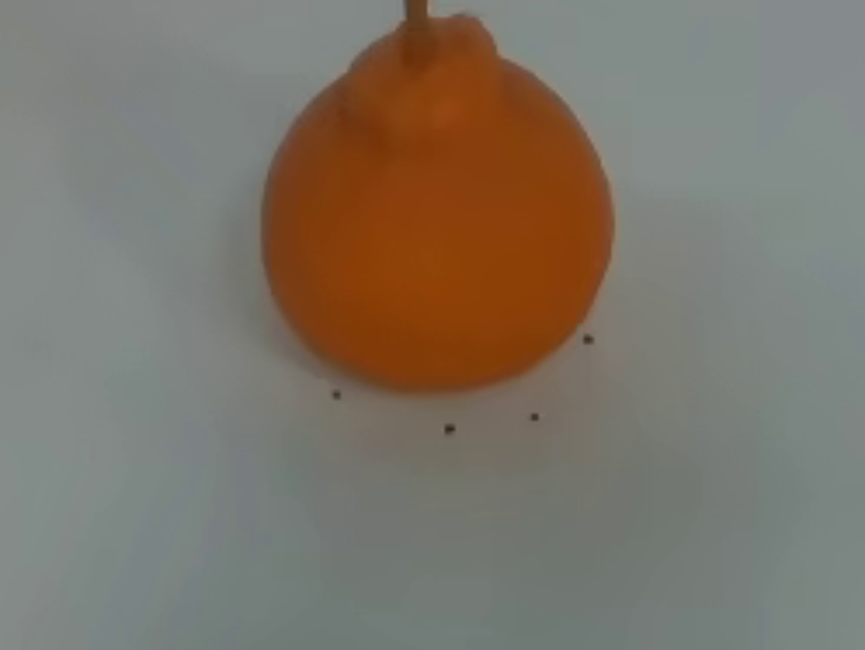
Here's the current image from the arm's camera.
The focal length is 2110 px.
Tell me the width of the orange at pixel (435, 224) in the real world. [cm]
7.6 cm.
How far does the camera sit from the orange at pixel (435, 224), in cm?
42.6 cm.
